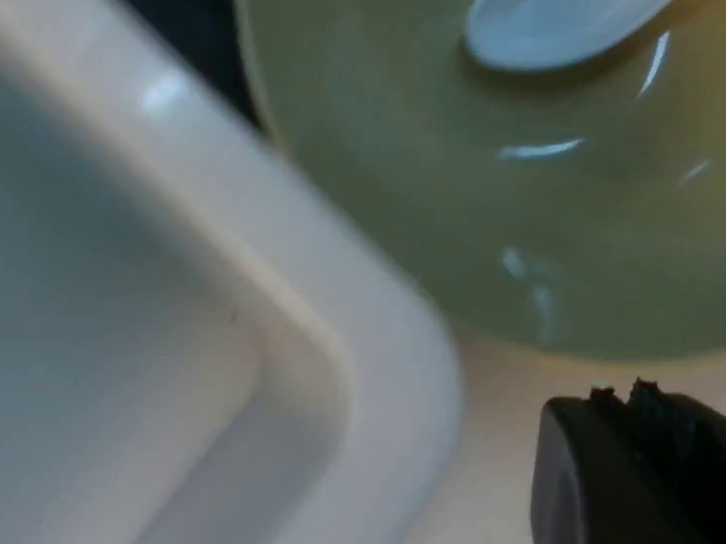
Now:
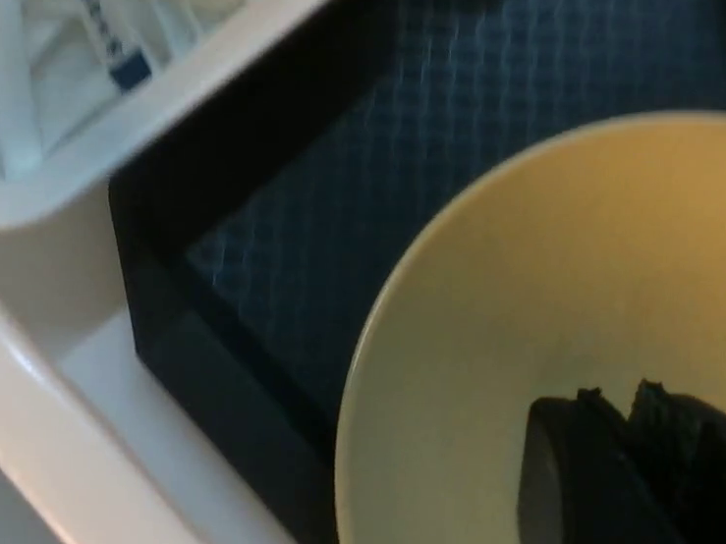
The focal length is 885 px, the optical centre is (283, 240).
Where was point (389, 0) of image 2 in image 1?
out of view
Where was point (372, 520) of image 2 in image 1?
[278, 48]
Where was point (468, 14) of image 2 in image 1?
out of view
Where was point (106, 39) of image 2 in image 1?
out of view
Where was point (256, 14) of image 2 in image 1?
out of view
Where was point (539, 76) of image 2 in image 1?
out of view
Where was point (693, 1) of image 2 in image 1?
out of view
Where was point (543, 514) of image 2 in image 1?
on the gripper
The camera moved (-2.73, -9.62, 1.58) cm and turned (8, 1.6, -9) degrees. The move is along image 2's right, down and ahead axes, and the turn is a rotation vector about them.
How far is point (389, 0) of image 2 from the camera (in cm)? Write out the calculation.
Match in image 1: out of view, so can't triangulate
Estimated depth: about 38.2 cm
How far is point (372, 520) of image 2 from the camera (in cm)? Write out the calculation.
Match in image 1: (278, 48)
Lens distortion: small
Without the rotation = (278, 48) rotated by (-8, -1.6, 9) degrees = (274, 174)
Disparity in y = 174 - 520 = -346 px
Pixels from centre = 174 - 240 = -66 px
Depth = (focal length * move down - pixels from centre * move ahead) / disparity = (885 * (-9.62) - (-66) * 1.58) / (-346) = (-8513.7 - (-104.28)) / (-346) = -8409.42 / (-346) = 24.3 cm
